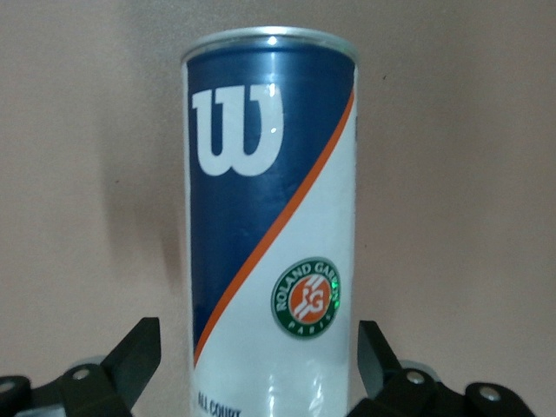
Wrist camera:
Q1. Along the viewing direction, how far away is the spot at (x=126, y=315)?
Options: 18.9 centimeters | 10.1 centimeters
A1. 18.9 centimeters

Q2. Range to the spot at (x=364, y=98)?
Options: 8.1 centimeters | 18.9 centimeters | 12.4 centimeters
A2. 18.9 centimeters

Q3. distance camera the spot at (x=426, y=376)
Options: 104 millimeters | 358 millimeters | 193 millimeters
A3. 104 millimeters

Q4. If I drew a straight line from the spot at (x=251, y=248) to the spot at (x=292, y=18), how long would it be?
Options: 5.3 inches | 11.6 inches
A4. 5.3 inches

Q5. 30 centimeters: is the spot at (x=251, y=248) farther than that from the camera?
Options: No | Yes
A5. No

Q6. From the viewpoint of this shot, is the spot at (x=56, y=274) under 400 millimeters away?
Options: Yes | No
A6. Yes

